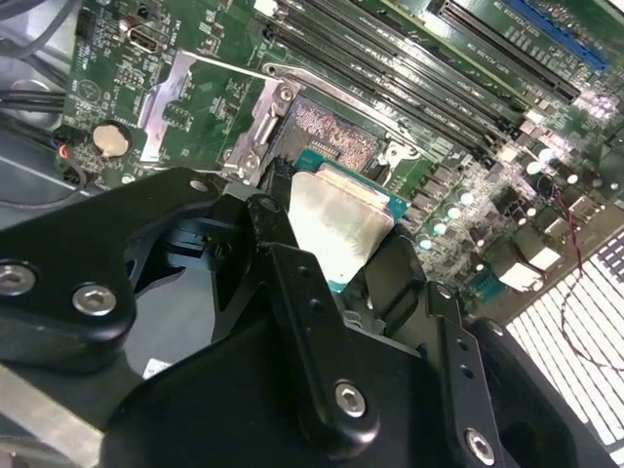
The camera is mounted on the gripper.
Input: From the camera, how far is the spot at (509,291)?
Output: 10.6 inches.
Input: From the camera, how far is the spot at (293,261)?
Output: 3.4 inches.
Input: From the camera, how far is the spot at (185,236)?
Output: 4.0 inches.
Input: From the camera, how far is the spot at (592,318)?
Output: 8.4 inches.
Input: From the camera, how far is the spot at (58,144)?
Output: 8.4 inches.
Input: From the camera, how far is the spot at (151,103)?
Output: 6.5 inches.
